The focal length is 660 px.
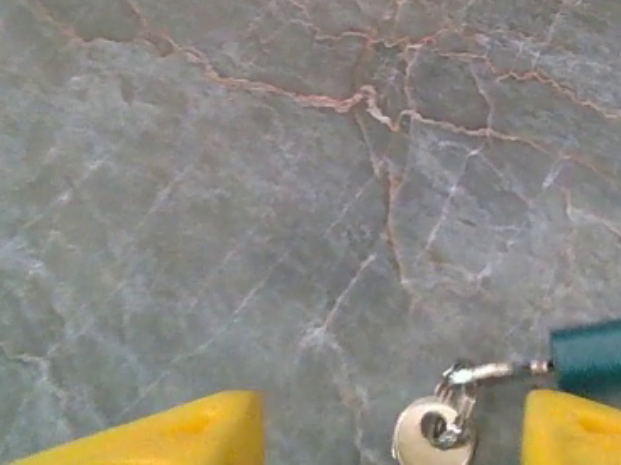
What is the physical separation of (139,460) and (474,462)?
0.064 m

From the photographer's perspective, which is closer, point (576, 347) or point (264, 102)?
point (576, 347)

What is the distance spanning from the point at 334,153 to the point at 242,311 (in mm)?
39

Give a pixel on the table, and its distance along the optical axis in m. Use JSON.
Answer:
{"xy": [186, 27], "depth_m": 0.171}

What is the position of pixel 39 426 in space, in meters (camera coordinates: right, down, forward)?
(-0.055, 0.040, 0.147)

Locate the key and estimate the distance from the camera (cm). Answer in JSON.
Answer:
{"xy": [428, 448], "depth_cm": 11.8}

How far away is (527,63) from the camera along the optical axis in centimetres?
13.6

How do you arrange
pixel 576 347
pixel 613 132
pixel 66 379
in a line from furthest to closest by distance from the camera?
pixel 66 379 → pixel 613 132 → pixel 576 347

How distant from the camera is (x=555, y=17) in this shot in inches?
5.40

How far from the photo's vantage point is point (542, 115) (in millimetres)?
131

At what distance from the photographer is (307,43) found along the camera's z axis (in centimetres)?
15.7

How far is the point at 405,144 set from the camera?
140 millimetres

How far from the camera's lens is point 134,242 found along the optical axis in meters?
0.155

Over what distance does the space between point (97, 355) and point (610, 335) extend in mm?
103

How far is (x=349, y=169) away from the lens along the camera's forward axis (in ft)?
0.467

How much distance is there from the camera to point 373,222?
137mm

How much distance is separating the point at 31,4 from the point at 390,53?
0.110 meters

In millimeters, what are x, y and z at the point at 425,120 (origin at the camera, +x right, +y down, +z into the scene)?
(25, -24, 140)

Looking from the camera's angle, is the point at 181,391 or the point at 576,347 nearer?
the point at 576,347
